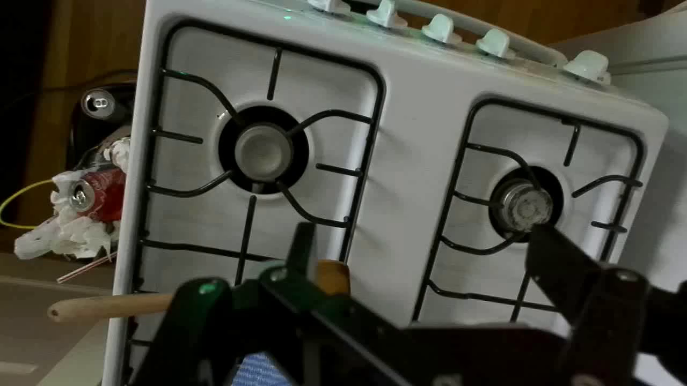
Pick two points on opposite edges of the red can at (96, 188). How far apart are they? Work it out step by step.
Physical span: about 8.3 cm
Endpoints: (93, 219), (99, 170)
Span in pixels = sqrt((99 - 93)^2 + (219 - 170)^2) = 49 px
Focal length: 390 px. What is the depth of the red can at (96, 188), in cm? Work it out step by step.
Depth = focal length * physical span / span in pixels = 390 * 8.3 / 49 = 66.1 cm
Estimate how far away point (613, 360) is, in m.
0.075
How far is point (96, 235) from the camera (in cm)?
67.2
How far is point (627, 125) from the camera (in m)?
0.471
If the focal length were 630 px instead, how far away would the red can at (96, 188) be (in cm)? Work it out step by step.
Depth = focal length * physical span / span in pixels = 630 * 8.3 / 49 = 106.7 cm
